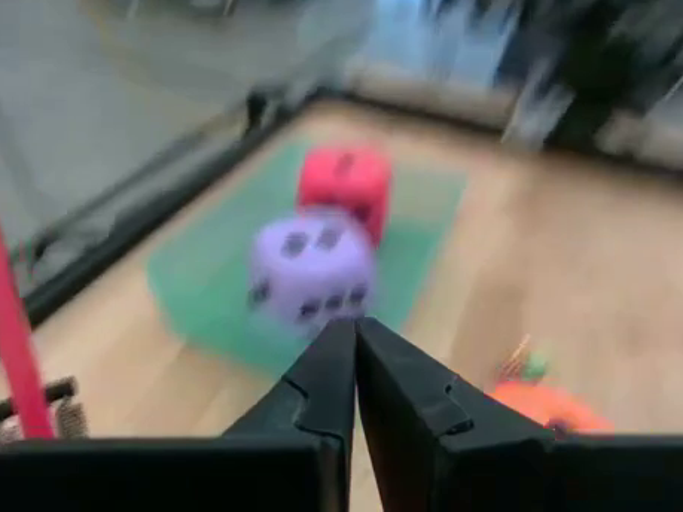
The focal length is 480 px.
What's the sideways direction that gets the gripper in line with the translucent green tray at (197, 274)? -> left
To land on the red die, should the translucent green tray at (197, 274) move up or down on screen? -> up
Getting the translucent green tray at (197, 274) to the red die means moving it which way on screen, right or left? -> right
